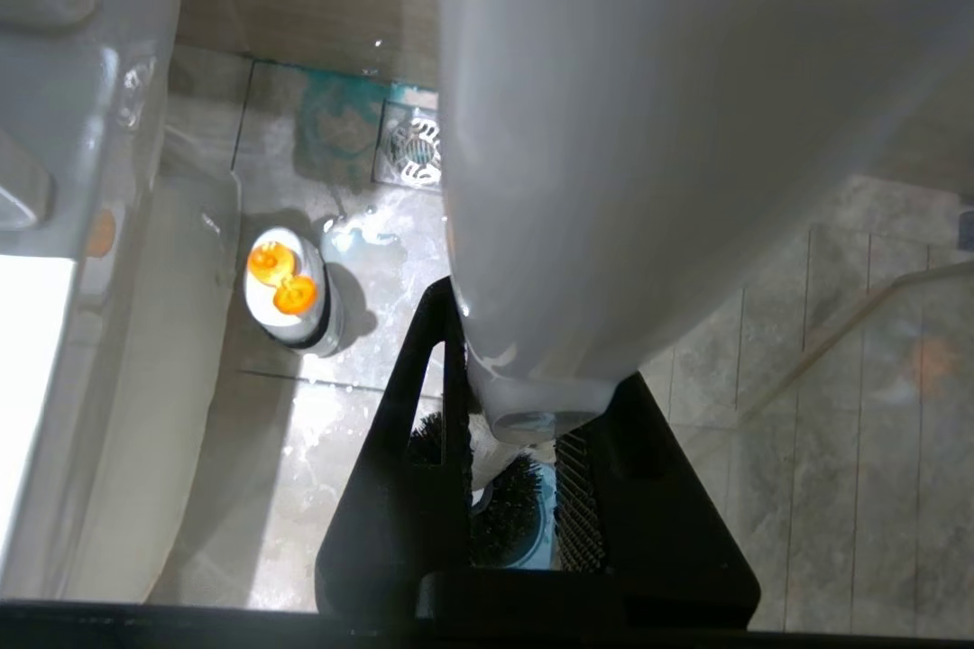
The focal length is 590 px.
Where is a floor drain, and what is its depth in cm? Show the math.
Position in the image: (410, 149)
Edge pixels: (405, 187), (417, 107)
Span in the image = sqrt((417 - 405)^2 + (187 - 107)^2) = 81 px
Real span ≈ 9.9 cm
Distance from the camera = focal length * real span / span in the image = 590 * 9.9 / 81 = 72.1 cm
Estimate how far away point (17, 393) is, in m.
0.226
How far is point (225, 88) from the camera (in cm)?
68.1
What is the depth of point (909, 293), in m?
0.719
